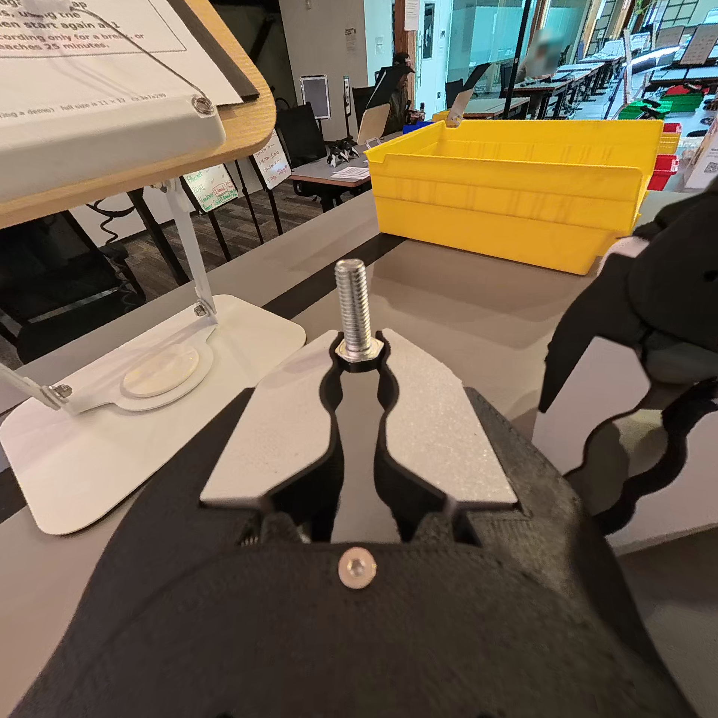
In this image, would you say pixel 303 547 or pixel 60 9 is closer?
pixel 303 547

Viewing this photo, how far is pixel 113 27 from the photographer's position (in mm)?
175

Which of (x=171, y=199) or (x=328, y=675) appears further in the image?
(x=171, y=199)

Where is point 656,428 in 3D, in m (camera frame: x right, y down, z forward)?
(0.192, 0.045, 0.194)

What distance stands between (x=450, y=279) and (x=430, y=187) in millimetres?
110

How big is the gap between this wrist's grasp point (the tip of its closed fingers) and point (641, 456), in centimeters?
18.9

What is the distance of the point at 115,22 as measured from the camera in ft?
0.58

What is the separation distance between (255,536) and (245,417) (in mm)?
31

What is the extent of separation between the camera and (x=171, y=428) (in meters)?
0.23

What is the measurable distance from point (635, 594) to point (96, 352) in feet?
1.47

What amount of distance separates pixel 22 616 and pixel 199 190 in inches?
52.66

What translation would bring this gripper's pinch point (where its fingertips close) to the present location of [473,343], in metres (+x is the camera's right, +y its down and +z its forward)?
(0.101, -0.003, 0.123)

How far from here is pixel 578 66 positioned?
187.41 inches

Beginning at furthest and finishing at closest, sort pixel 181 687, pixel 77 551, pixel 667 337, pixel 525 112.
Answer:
pixel 525 112 > pixel 77 551 > pixel 667 337 > pixel 181 687

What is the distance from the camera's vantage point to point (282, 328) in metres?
0.30

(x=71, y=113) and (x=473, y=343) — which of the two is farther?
(x=473, y=343)

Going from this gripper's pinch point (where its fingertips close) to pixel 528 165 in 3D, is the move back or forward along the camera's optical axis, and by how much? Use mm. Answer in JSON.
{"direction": "forward", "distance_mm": 136}

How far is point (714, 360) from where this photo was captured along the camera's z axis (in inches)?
4.54

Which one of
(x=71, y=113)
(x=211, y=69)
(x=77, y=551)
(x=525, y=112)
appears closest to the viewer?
(x=71, y=113)

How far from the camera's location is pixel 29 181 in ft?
0.45

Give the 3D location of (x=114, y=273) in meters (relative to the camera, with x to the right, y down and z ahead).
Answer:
(-1.302, -0.453, 1.605)

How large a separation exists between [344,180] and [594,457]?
2318 mm

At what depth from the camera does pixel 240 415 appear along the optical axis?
83 millimetres

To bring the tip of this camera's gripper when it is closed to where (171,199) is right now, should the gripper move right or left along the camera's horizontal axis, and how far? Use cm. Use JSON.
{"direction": "left", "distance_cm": 13.2}

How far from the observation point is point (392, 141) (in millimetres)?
409

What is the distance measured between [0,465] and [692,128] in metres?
3.70

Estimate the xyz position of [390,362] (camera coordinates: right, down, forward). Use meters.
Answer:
(0.011, 0.001, 0.104)
